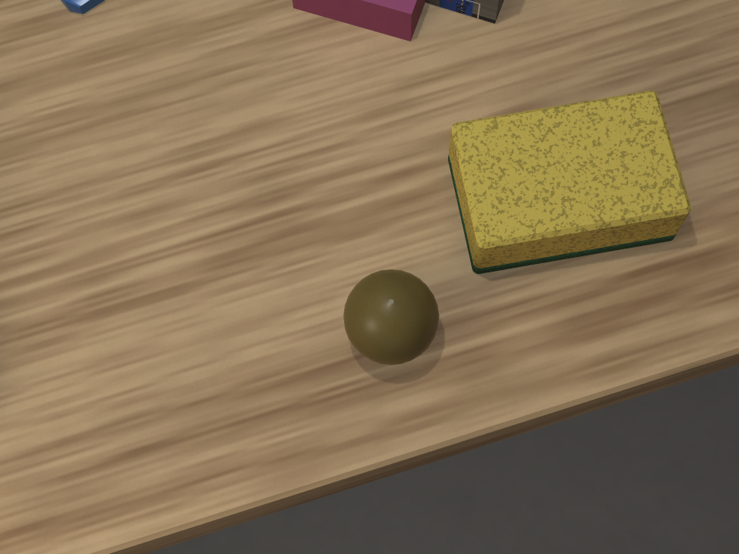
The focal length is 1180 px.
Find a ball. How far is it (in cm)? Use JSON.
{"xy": [391, 317], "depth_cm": 47.0}
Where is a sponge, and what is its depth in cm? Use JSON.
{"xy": [566, 181], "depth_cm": 49.5}
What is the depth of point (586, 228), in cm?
48.9
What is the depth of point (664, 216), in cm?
49.1
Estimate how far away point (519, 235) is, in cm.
48.7
